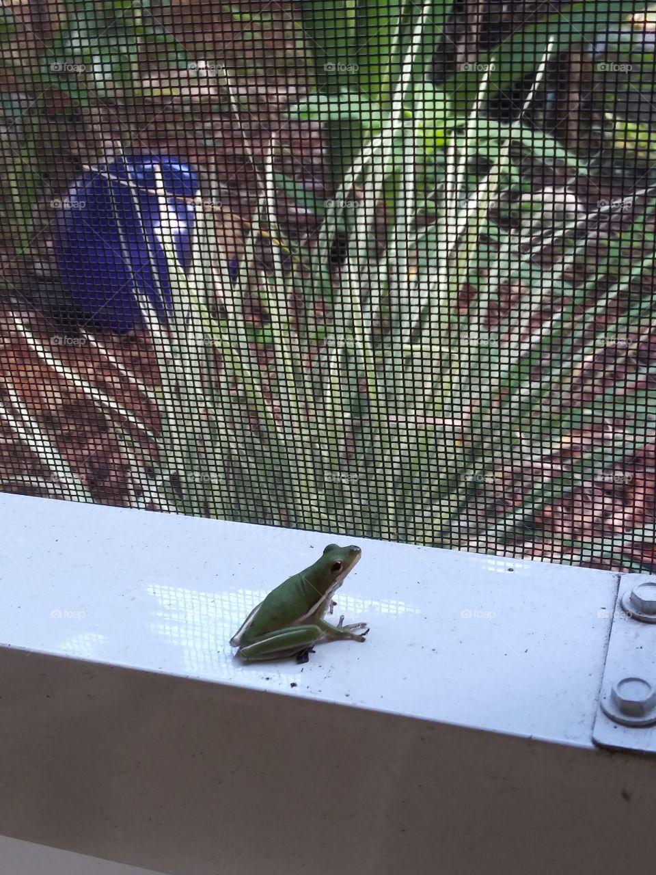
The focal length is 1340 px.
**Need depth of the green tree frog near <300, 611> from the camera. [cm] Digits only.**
28.4

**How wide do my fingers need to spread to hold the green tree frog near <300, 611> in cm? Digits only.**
1.6

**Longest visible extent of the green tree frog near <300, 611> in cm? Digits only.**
3.3

